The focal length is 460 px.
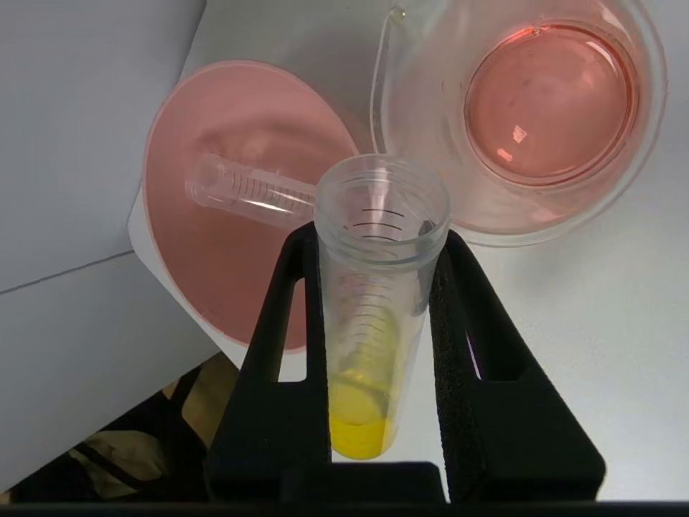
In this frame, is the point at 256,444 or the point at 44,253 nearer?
the point at 256,444

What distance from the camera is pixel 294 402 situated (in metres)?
0.075

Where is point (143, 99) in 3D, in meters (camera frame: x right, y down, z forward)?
(-0.139, -0.110, 0.315)

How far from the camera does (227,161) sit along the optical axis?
275 mm

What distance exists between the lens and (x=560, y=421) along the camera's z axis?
0.233 ft

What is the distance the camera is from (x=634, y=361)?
23.9cm

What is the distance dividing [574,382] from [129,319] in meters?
0.450

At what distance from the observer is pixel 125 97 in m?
0.301

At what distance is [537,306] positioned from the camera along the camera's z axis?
0.255 m

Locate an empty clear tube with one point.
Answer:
(245, 190)

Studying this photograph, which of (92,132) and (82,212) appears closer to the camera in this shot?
(92,132)

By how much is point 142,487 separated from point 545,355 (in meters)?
0.910

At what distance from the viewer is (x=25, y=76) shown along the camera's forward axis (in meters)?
0.239

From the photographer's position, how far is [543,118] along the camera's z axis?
22.3 centimetres

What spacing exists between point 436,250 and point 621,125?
0.156m

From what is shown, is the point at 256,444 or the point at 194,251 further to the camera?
the point at 194,251

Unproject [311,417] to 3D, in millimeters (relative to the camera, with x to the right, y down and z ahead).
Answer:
(-5, 25, 73)

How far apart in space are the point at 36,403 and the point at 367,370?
483 mm
